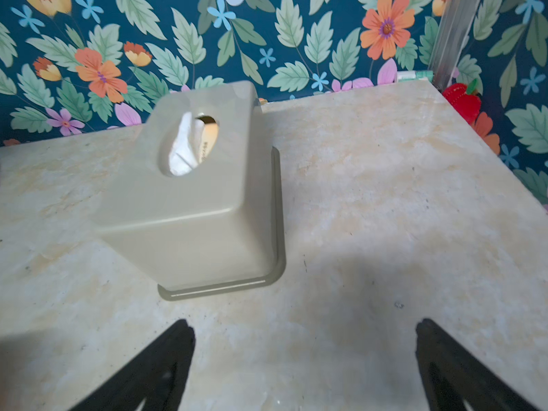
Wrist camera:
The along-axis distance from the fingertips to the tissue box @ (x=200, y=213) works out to seventy-one millimetres.
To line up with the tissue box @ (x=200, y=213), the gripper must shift left.
